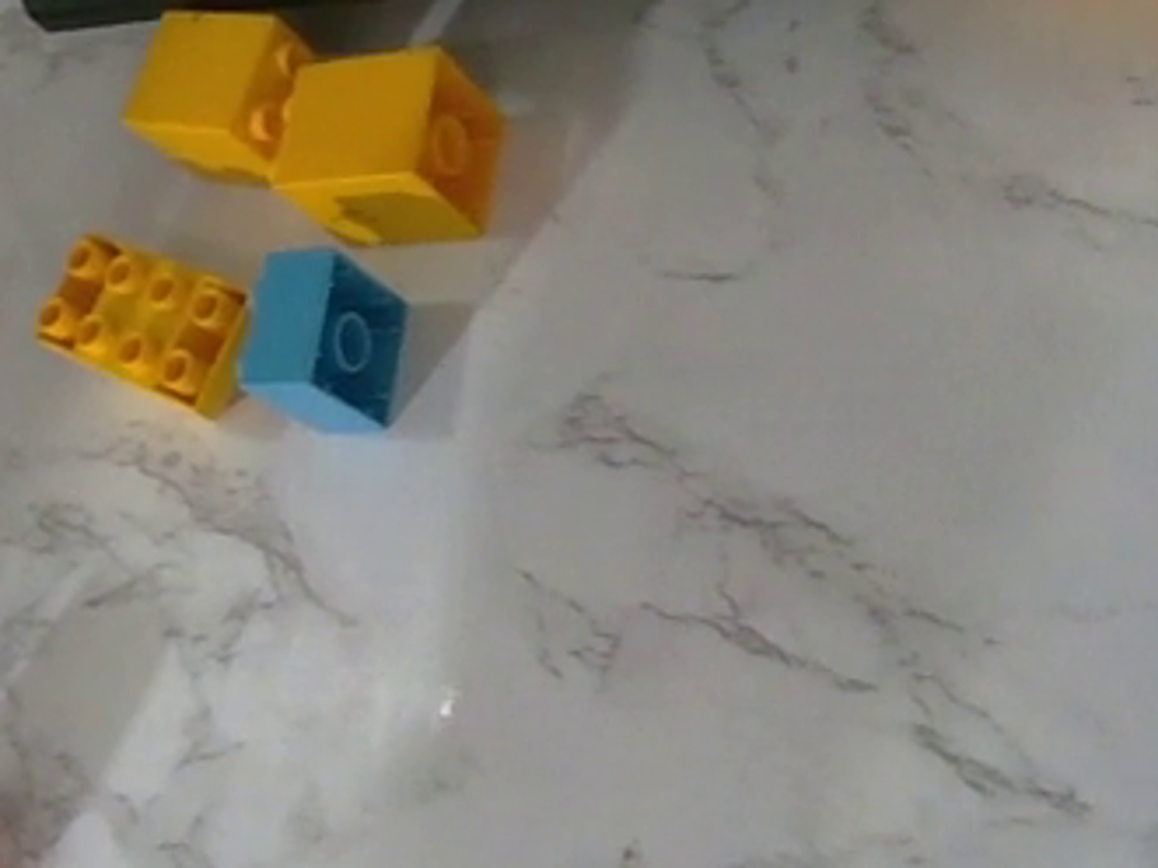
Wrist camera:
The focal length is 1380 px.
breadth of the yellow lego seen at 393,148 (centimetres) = 5.0
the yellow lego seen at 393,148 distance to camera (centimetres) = 29.5
